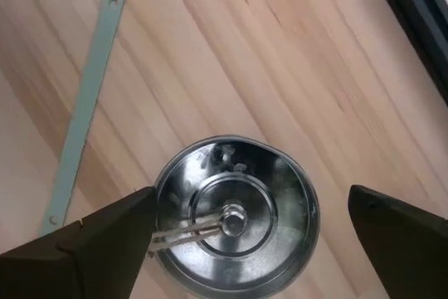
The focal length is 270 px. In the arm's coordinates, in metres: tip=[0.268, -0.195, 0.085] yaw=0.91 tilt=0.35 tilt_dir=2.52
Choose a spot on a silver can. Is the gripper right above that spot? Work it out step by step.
Silver can: at (236, 195)
Spot straight below the gripper: (256, 198)
Gap right in the picture ≈ -0.008 m
Gap up in the picture ≈ 0.001 m
Picture right, in the arm's axes = (cos(yaw), sin(yaw)) = (cos(0.91), sin(0.91)) = (0.614, 0.790)
Picture up, in the arm's axes = (-sin(yaw), cos(yaw)) = (-0.790, 0.614)
Move = gap right × picture right + gap up × picture up = -0.008 × (0.614, 0.790) + 0.001 × (-0.790, 0.614) = (-0.006, -0.006) m
Target = tip + move = (0.268, -0.195) + (-0.006, -0.006) = (0.262, -0.201) m
Distance to move = √((-0.006)² + (-0.006)²) = 0.008 m
Lined up (within 0.02 m)? 0.008 < 0.02, so yes
